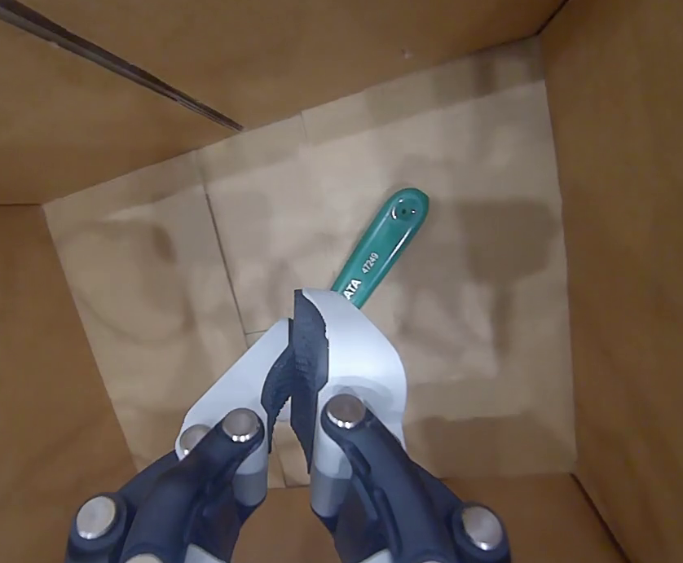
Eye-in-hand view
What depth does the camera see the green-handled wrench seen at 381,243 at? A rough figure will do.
0.20 m
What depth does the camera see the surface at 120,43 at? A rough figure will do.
0.10 m
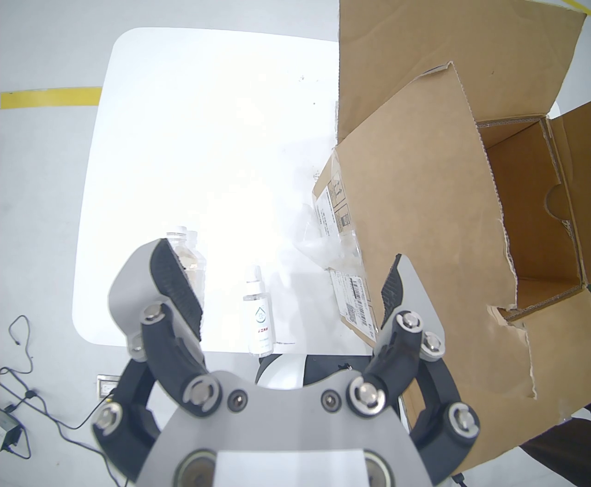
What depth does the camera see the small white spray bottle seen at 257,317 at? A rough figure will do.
0.34 m
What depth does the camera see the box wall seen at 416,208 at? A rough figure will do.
0.17 m
